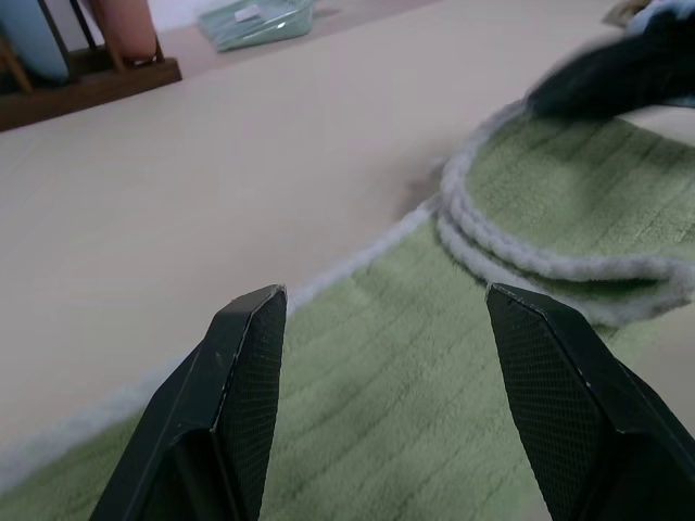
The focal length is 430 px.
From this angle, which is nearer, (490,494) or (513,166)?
(490,494)

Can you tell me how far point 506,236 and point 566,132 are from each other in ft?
0.208

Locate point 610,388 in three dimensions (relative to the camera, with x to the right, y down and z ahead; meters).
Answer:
(0.038, 0.018, 0.062)

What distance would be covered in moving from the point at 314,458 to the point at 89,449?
0.229 feet

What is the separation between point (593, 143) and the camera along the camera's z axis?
19.4 centimetres

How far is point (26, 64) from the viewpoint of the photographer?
351mm

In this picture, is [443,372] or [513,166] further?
[513,166]

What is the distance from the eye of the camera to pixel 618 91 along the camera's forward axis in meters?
0.174

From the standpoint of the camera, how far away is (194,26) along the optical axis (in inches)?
21.80

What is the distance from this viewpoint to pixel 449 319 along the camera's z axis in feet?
0.541

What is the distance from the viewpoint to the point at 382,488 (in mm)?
120

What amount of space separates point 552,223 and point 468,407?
0.089 m

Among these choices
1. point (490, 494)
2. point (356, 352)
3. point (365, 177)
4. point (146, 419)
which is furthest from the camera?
point (365, 177)

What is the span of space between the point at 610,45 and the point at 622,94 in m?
0.024

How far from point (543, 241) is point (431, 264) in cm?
4.6

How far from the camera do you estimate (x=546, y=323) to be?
2.94 inches

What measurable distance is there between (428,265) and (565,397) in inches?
4.75

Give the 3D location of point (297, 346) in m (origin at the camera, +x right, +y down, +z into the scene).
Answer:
(-0.019, 0.031, 0.159)

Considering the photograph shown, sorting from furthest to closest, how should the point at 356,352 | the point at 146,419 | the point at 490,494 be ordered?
the point at 356,352, the point at 490,494, the point at 146,419

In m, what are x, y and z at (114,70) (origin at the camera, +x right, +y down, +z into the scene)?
(-0.212, -0.176, 0.389)

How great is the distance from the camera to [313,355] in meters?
0.156

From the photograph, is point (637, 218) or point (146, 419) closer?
point (146, 419)

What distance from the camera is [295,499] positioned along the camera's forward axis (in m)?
0.119
